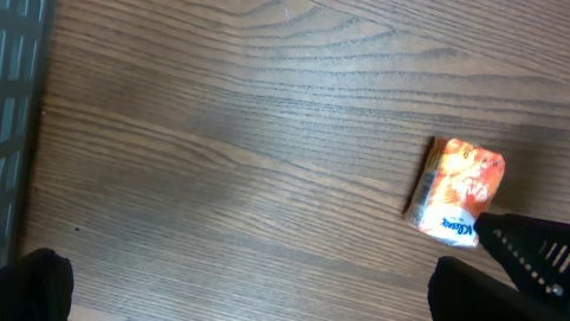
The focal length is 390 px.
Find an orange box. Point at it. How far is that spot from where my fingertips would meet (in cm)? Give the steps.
Where the fingertips would meet: pixel (243, 273), depth: about 9.5 cm
Orange box: pixel (464, 169), depth: about 28.8 cm
Forward = object depth - fingertip depth = 28.8 - 9.5 = 19.3 cm
Right of the fingertips: about 16.4 cm
Down from the fingertips: about -0.9 cm
Distance = sqrt(forward^2 + right^2 + down^2) = sqrt(19.3^2 + 16.4^2 + (-0.9)^2) = 25.3 cm
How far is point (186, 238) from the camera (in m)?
0.312
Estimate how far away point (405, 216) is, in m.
0.320
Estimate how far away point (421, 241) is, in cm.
32.3
